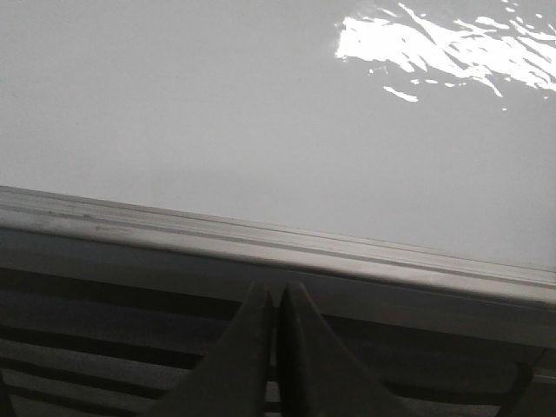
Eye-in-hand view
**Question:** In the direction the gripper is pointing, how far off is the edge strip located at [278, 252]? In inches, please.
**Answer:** 3.7in

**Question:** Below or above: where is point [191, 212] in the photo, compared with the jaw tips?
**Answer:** above

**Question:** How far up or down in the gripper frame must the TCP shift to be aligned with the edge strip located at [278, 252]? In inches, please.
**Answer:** down 1.3in

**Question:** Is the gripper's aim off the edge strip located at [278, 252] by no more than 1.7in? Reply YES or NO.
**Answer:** YES

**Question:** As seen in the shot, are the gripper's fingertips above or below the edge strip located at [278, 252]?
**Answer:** below

